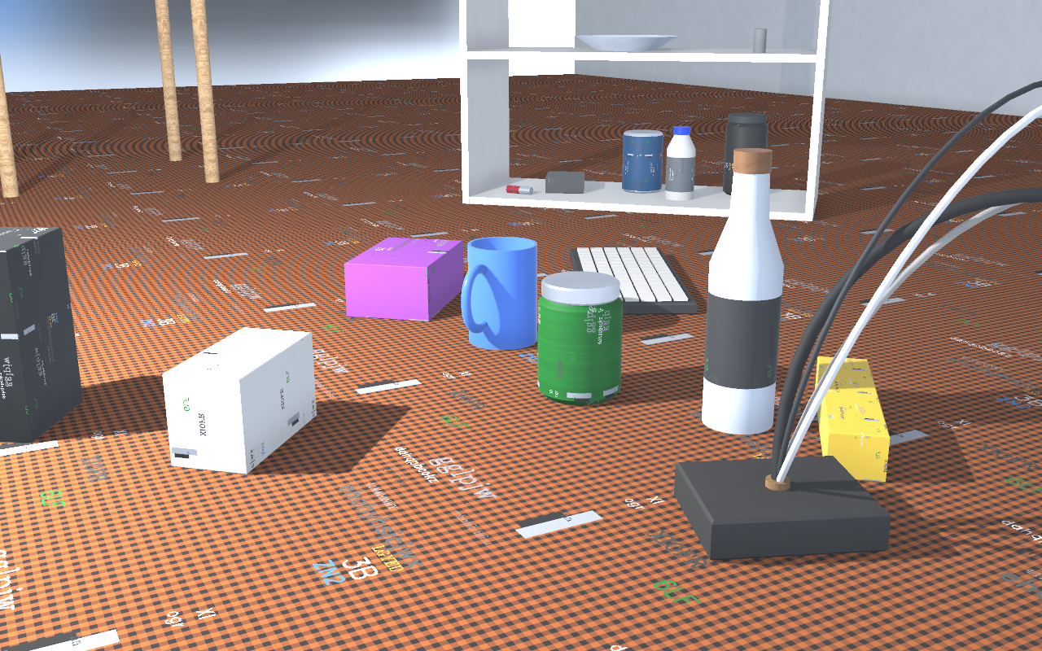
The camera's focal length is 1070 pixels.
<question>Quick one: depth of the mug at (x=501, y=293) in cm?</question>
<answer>Approximately 109.4cm</answer>
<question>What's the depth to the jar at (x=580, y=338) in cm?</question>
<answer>Approximately 93.1cm</answer>
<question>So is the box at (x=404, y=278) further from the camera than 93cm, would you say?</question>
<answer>Yes</answer>
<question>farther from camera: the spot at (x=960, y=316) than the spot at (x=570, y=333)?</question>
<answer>Yes</answer>
